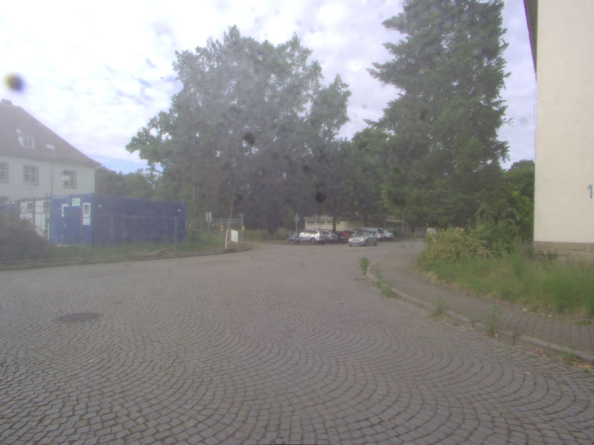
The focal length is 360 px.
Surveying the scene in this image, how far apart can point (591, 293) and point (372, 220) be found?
60.2 metres

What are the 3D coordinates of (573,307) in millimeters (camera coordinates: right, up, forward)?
(4811, -1427, 6403)

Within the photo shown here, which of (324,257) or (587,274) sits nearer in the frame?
(587,274)

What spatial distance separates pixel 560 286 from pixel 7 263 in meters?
17.6

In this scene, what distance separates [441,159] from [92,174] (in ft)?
155

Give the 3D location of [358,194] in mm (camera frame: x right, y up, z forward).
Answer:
(9943, 4310, 59769)

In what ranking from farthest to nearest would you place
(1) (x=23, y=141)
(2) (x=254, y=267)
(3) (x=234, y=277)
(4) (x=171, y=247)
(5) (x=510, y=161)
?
(1) (x=23, y=141) → (4) (x=171, y=247) → (5) (x=510, y=161) → (2) (x=254, y=267) → (3) (x=234, y=277)

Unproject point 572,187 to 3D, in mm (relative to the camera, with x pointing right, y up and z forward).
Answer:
(10097, 1240, 13578)

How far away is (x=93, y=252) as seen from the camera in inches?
694

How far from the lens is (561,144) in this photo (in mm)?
13818

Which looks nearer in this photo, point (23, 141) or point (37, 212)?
point (37, 212)

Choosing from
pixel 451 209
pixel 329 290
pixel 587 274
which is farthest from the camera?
pixel 451 209

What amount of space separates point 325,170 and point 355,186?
5.04m

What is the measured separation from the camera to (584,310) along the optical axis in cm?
627

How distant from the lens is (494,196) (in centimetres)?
1513

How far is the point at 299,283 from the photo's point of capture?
10.6 meters

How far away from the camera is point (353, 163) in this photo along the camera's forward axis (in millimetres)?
54939

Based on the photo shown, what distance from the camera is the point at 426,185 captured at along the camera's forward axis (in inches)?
649

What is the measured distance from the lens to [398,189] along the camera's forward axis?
1627 centimetres

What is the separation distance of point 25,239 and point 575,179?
21387mm

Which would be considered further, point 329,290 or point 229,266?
point 229,266

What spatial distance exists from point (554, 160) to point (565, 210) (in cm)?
185

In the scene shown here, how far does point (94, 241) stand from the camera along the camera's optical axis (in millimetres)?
18921
